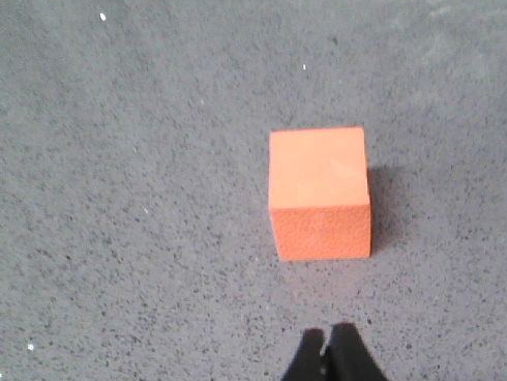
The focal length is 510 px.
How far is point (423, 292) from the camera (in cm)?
31.9
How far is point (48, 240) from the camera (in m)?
0.353
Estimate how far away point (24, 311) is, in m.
0.321
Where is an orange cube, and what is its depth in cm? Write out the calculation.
Pixel: (318, 166)
Edges: (316, 128), (322, 258)
Size in the image = sqrt((322 - 316)^2 + (258 - 128)^2) = 130 px
Real size ≈ 8.3 cm
Distance = focal length * real size / size in the image = 510 * 8.3 / 130 = 32.6 cm
